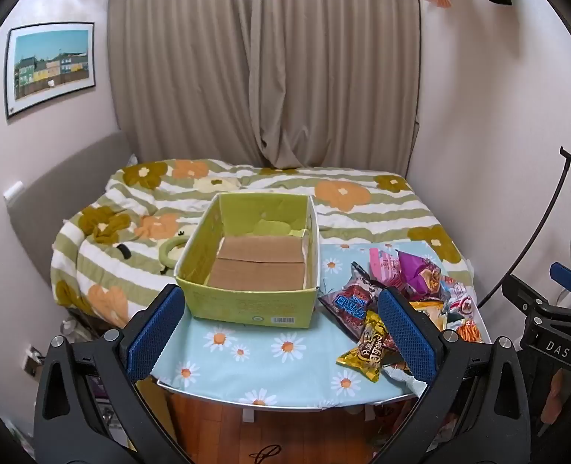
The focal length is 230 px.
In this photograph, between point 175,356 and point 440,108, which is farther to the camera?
point 440,108

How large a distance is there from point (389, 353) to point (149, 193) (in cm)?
121.3

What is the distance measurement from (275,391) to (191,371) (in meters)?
0.147

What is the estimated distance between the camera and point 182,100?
1082 mm

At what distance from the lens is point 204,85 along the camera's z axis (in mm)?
1052

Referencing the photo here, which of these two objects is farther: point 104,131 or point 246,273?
point 104,131

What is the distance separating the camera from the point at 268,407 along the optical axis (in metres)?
0.274

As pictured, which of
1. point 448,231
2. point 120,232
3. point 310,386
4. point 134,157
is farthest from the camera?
point 134,157

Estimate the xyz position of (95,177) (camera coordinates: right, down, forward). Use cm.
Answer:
(-102.4, -28.1, 89.1)

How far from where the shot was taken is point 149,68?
918 mm

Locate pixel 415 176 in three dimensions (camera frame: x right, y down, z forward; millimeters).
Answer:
(869, -361, 1316)

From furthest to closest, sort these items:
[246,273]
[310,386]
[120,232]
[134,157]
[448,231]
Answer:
[134,157] > [448,231] > [120,232] > [246,273] > [310,386]

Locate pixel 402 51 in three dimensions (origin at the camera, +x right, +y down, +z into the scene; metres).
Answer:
(0.707, -1.071, 0.913)

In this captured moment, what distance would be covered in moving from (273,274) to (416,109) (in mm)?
1393

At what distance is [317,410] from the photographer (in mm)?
278

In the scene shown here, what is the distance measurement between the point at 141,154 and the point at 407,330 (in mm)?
1570

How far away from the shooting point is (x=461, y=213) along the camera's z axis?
0.877 metres

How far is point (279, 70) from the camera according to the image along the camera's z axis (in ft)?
3.267

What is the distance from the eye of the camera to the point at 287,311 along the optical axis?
0.361 metres

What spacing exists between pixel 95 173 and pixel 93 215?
31.2cm

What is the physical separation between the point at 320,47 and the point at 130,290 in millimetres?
1470

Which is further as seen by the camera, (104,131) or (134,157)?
(134,157)

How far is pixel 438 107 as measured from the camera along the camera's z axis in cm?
91.7
